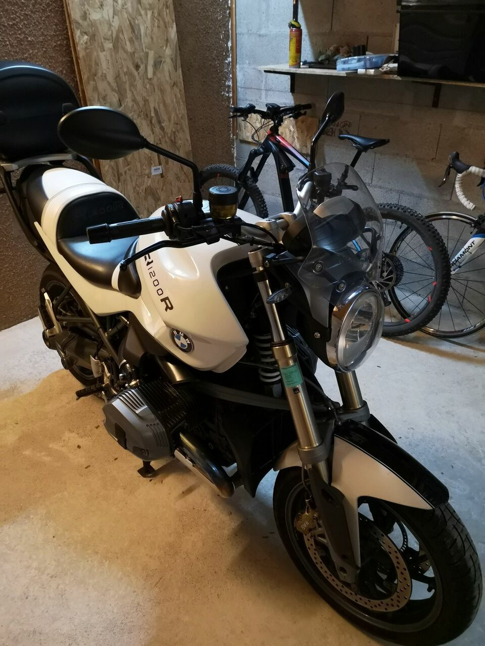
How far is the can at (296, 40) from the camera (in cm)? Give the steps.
Edge pixels: (295, 20), (294, 67)
Real size ≈ 26.4 cm
Size in the image = √((295 − 294)² + (67 − 20)²) = 47 px
Focal length ≈ 500 px
Depth = focal length × real size / size in the image = 500 × 26.4 / 47 = 280.9 cm
